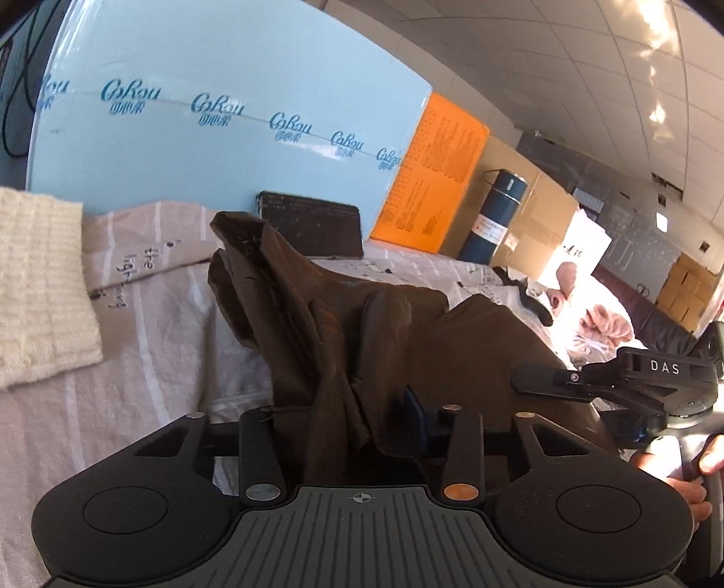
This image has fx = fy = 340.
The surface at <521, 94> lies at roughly 3529 mm from the camera.
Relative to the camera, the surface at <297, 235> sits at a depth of 359 mm.
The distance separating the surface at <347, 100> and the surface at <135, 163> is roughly 237 mm.
